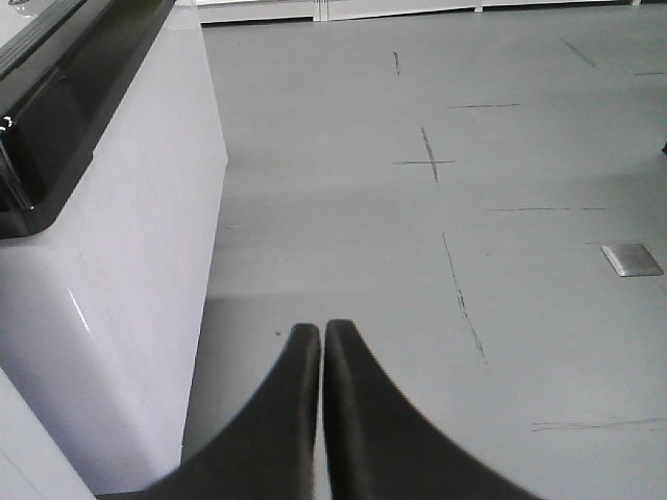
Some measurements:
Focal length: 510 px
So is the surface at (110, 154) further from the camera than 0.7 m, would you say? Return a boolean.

False

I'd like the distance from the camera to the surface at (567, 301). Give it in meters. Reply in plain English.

Around 1.3 m.

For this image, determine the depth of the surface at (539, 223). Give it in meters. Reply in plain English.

Somewhere near 1.5 m.

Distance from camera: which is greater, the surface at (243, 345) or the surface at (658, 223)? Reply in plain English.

The surface at (658, 223) is further away.

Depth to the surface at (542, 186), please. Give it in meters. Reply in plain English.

Approximately 1.7 m.

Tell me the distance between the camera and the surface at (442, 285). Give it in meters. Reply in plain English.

I'd say 1.3 m.

